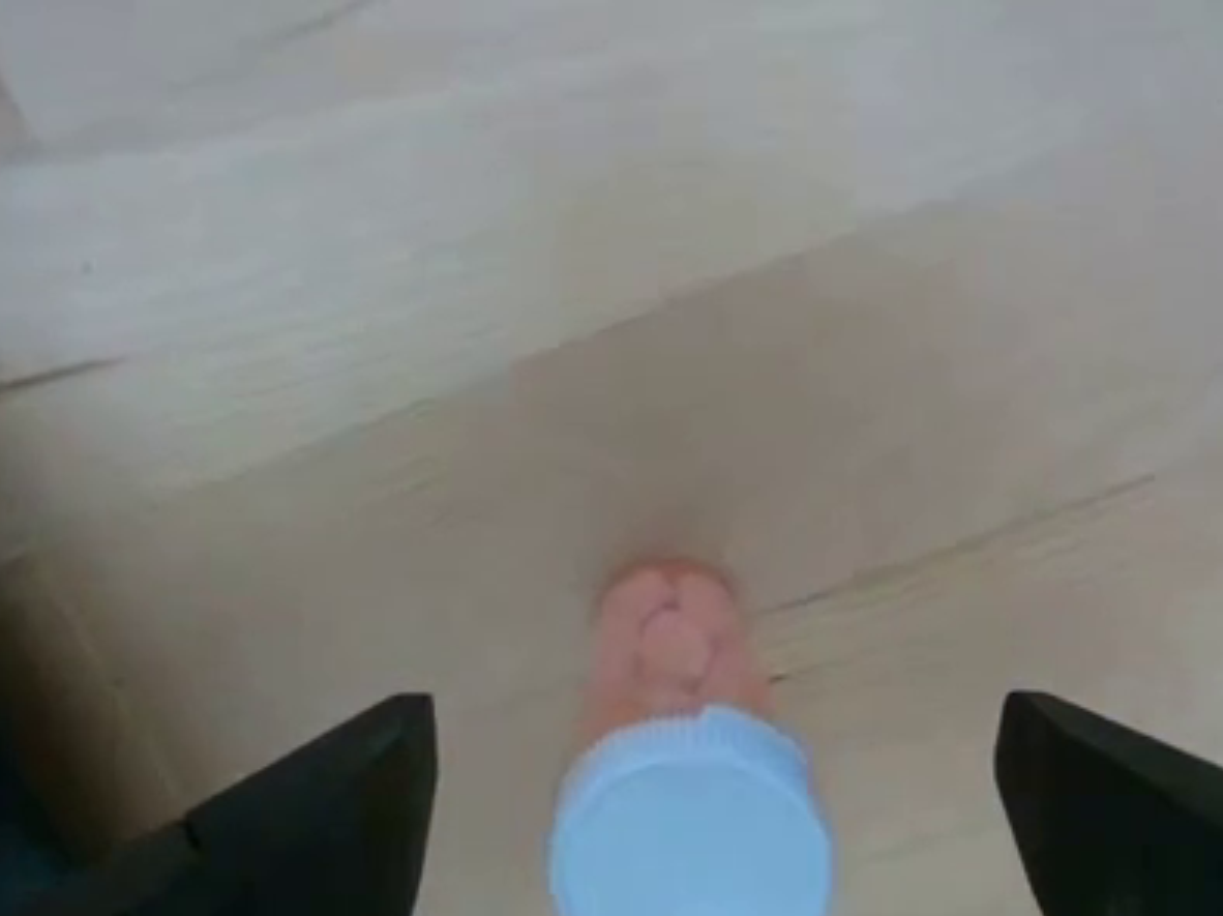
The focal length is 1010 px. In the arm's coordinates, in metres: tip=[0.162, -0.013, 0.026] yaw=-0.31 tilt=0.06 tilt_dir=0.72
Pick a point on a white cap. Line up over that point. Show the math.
White cap: at (684, 846)
Spot straight below the gripper: (710, 742)
Gap right in the image ≈ -0.005 m
Gap up in the image ≈ -0.001 m
Image right, in the arm's axes = (cos(yaw), sin(yaw)) = (cos(-0.31), sin(-0.31)) = (0.952, -0.305)
Image up, in the arm's axes = (-sin(yaw), cos(yaw)) = (0.305, 0.952)
Move = gap right · image right + gap up · image up = -0.005 · (0.952, -0.305) + (-0.001) · (0.305, 0.952) = (-0.005, 0.001) m
Target = tip + move = (0.162, -0.013) + (-0.005, 0.001) = (0.157, -0.012) m
Distance to move = √((-0.005)² + 0.001²) = 0.005 m
Lined up before the move (within 0.02 m)? 0.005 < 0.02, so yes
